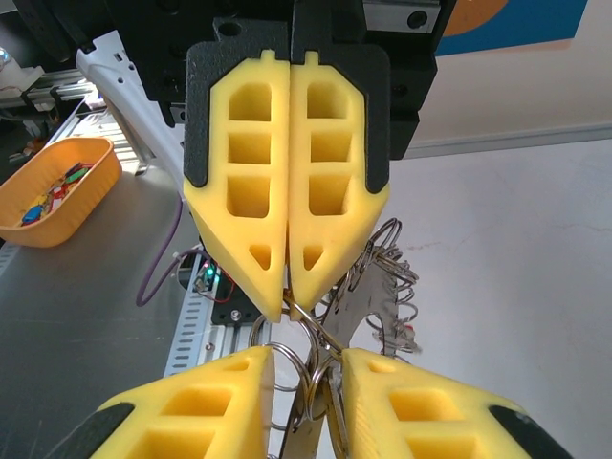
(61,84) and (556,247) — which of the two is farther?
(61,84)

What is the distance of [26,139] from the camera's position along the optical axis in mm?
2607

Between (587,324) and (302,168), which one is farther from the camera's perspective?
(587,324)

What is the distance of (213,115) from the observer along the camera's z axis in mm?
90

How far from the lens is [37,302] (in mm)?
560

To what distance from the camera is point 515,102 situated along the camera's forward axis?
2.262 ft

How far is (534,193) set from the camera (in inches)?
22.16

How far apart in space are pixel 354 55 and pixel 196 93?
41 mm

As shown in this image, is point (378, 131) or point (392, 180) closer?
point (378, 131)

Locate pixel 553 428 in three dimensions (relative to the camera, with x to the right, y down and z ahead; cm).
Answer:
(24.1, 19.3, 36.0)

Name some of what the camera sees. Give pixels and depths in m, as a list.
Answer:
- orange bowl (96,153): 0.744 m
- keys (48,196): 0.720 m

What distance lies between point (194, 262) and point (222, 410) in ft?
1.711

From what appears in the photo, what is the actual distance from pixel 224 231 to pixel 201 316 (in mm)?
450

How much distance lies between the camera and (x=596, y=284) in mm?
452

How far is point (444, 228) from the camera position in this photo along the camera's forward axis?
545 mm

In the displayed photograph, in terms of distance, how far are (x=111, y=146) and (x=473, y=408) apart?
30.46 inches

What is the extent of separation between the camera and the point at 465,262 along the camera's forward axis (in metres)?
0.501

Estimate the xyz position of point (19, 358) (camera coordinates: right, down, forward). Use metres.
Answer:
(-0.382, 0.173, 0.500)
